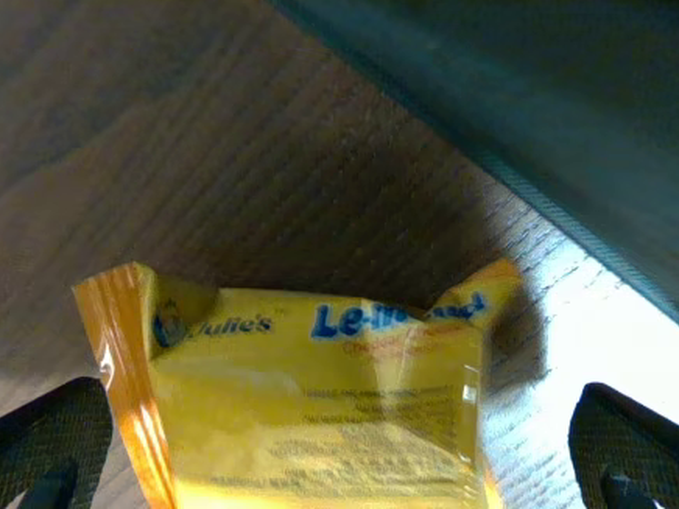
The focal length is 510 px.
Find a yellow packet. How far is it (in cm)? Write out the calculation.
Location: (293, 397)
Opposite edges: (107, 386), (480, 384)
Size in the image = sqrt((480 - 107)^2 + (386 - 384)^2) = 373 px
Real size ≈ 6.5 cm
Depth = focal length * real size / size in the image = 510 * 6.5 / 373 = 8.9 cm
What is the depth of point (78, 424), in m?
0.087
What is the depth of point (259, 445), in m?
0.083
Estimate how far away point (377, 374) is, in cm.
8.2
